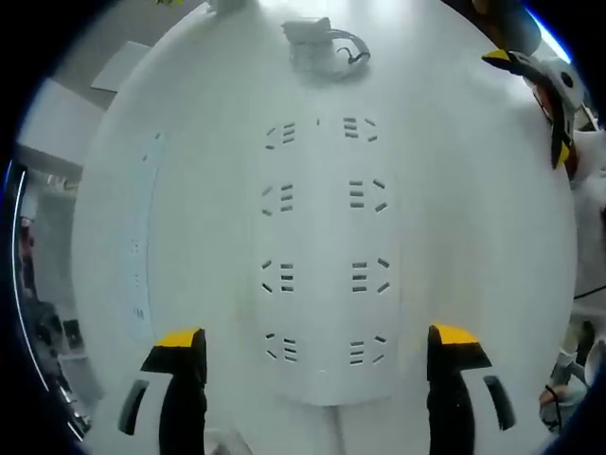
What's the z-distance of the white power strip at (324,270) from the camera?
Looks like 10.8 centimeters.
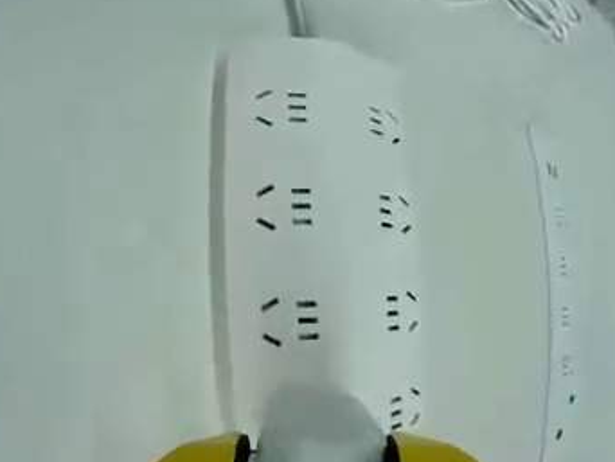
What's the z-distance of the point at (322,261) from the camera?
Looks like 14.9 centimeters.
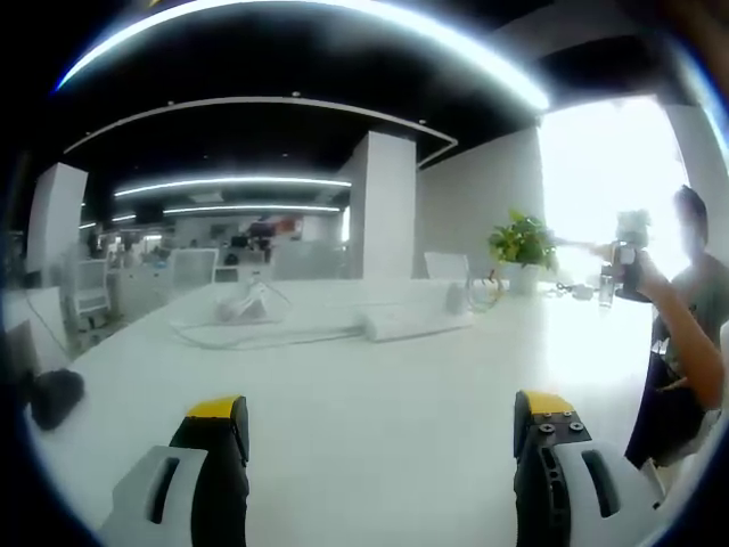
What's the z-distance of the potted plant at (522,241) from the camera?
Looks like 81.4 centimeters.
